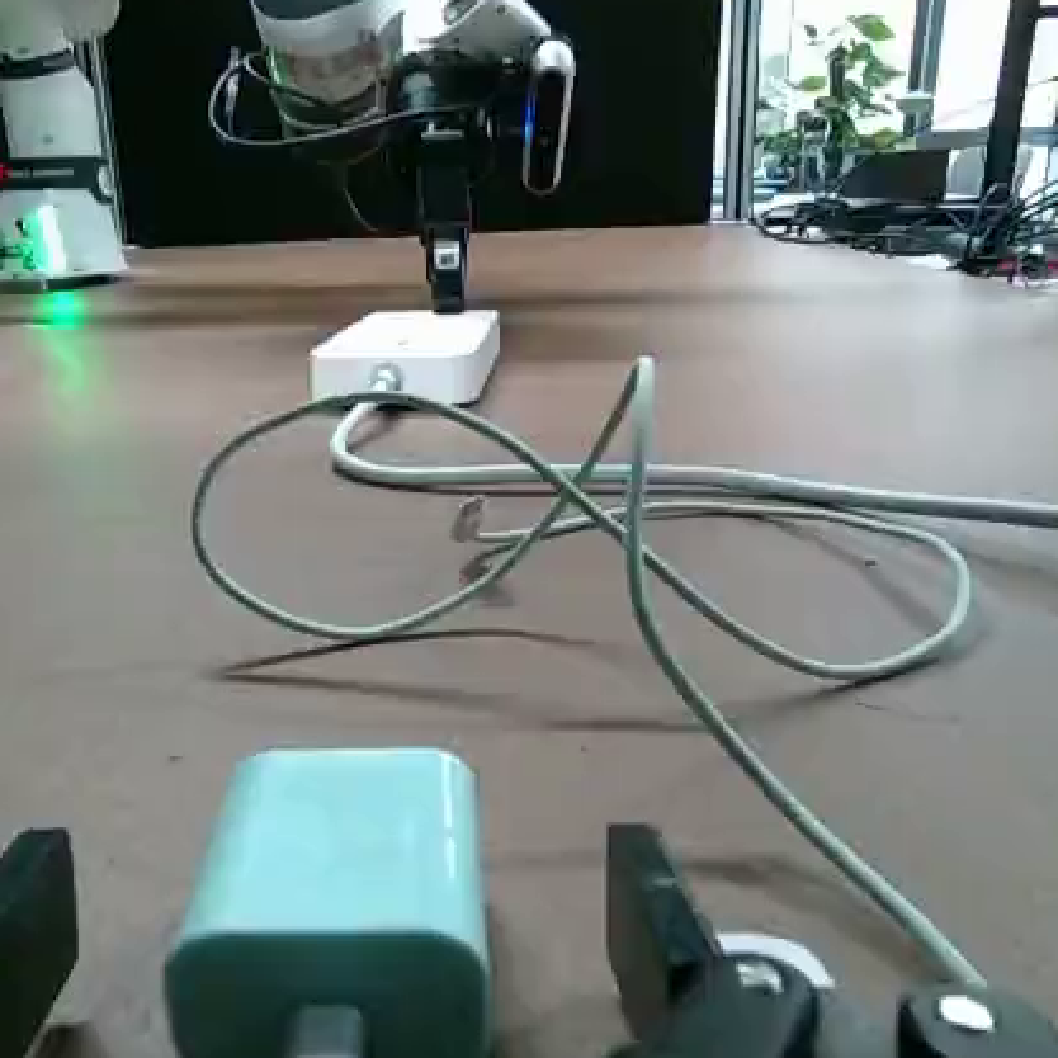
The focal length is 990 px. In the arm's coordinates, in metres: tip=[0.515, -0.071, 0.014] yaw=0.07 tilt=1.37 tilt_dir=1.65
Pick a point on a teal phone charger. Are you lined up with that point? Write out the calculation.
Teal phone charger: pixel (333, 904)
Going straight down, the gripper lands at: (347, 840)
Offset right in the image: about 0.000 m
Offset up in the image: about -0.024 m
Image right, in the arm's axes = (cos(yaw), sin(yaw)) = (cos(0.07), sin(0.07)) = (0.998, 0.070)
Image up, in the arm's axes = (-sin(yaw), cos(yaw)) = (-0.070, 0.998)
Move = offset right * image right + offset up * image up = 0.000 * (0.998, 0.070) + (-0.024) * (-0.070, 0.998) = (0.002, -0.024) m
New position = tip + move = (0.515, -0.071) + (0.002, -0.024) = (0.517, -0.095) m
Length of the move = sqrt(0.002^2 + (-0.024)^2) = 0.024 m
Lined up (within 0.02 m)? 0.024 >= 0.02, so no
